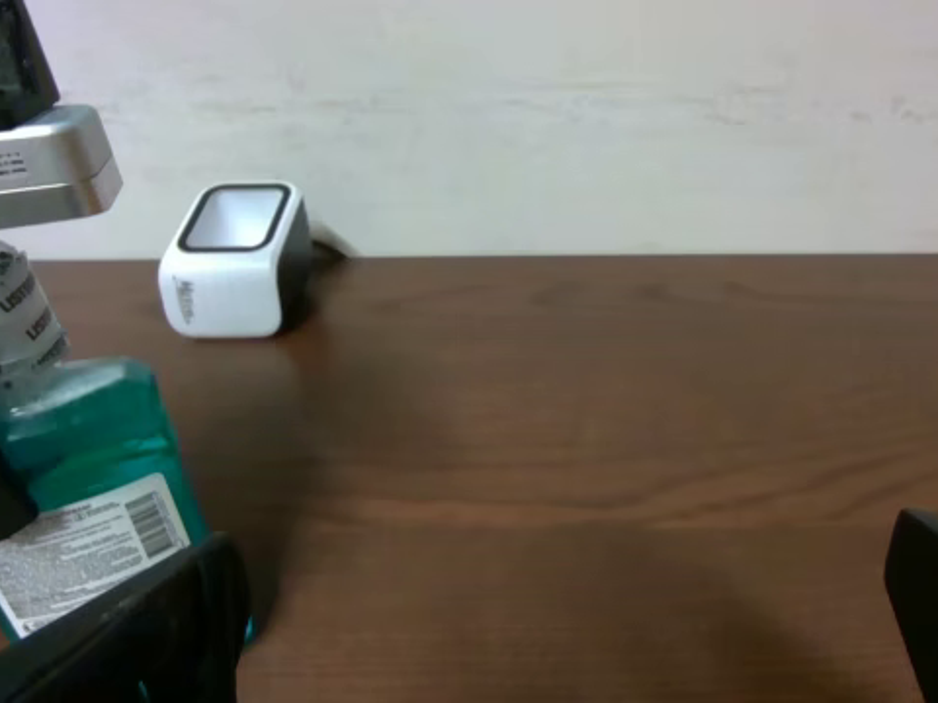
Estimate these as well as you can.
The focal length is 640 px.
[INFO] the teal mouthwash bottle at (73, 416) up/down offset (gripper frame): Down by 23 mm.
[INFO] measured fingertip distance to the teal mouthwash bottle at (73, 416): 166 mm.
